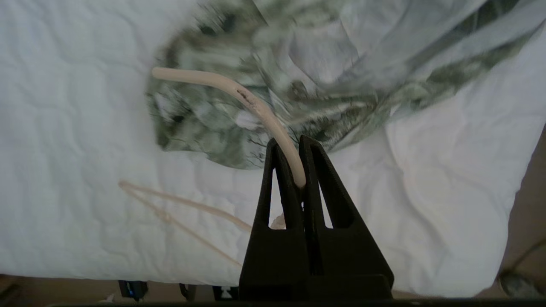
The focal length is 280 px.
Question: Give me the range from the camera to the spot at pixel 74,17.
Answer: The spot at pixel 74,17 has a depth from the camera of 381 mm.

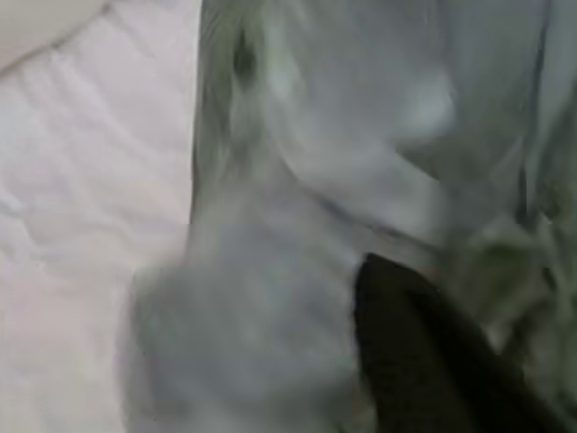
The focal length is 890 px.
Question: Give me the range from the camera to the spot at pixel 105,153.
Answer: The spot at pixel 105,153 has a depth from the camera of 834 mm.

